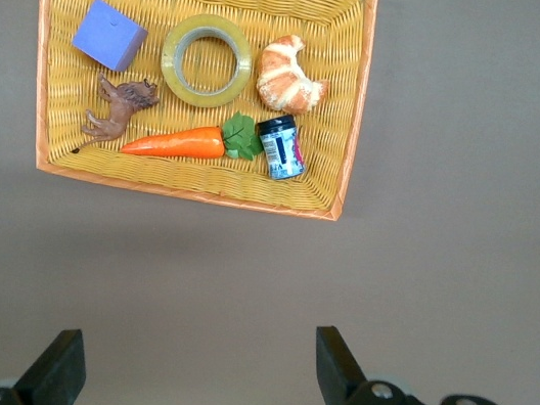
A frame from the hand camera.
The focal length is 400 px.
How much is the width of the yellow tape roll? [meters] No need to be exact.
0.11 meters
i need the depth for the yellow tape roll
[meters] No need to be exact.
0.47 meters
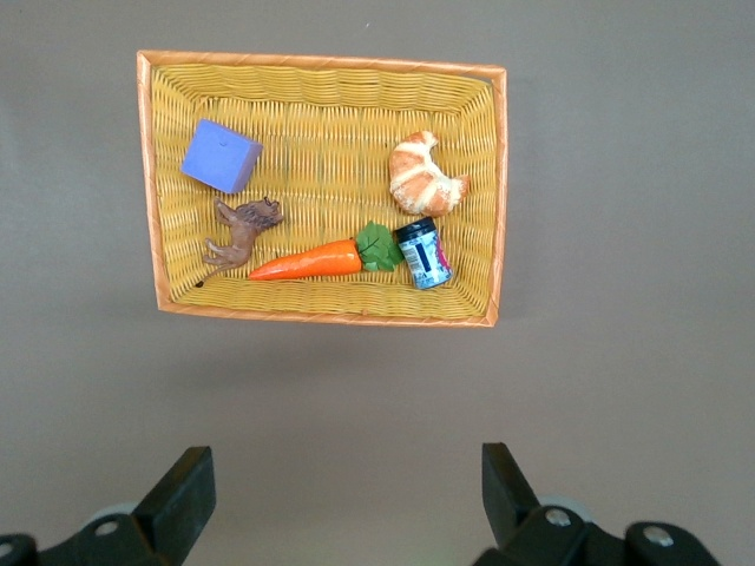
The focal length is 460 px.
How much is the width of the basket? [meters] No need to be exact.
0.39 meters
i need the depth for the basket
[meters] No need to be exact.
0.54 meters
